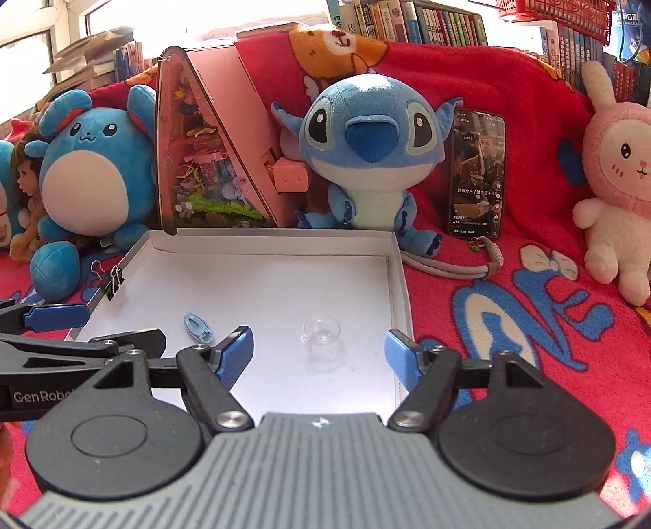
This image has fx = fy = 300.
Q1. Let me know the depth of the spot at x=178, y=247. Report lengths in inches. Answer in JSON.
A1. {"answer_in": 13.6}

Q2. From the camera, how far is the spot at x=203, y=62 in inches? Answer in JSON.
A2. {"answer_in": 9.5}

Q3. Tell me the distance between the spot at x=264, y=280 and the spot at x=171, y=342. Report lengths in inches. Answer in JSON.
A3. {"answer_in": 4.5}

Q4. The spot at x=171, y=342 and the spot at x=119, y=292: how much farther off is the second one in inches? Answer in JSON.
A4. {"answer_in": 1.5}

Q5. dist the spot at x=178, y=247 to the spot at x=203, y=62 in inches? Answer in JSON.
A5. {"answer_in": 8.6}

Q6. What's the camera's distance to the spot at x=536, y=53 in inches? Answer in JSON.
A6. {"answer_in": 9.9}

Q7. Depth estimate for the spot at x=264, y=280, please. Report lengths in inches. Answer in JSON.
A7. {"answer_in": 12.0}

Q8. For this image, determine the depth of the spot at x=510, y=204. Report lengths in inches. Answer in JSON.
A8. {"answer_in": 13.6}

